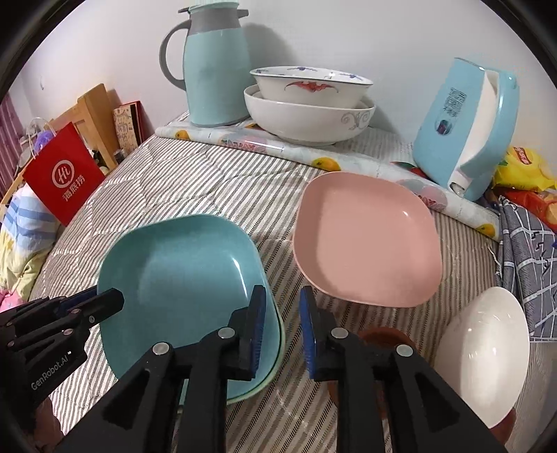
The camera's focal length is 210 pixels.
From where this photo was taken, how far away is the teal thermos jug at pixel [212, 70]?
About 25.4 cm
If you stretched a string from the teal thermos jug at pixel [212, 70] straight to the patterned mat at pixel [348, 160], how long would it be?
About 26.2 cm
Is it the case that the patterned mat at pixel [348, 160] is closer to the camera than the teal plate at pixel [181, 275]? Write 1 for yes and 0 for no.
0
Given 8 cm, is the point at [404, 289] nearer the camera than that? Write 1 for yes and 0 for no.
0
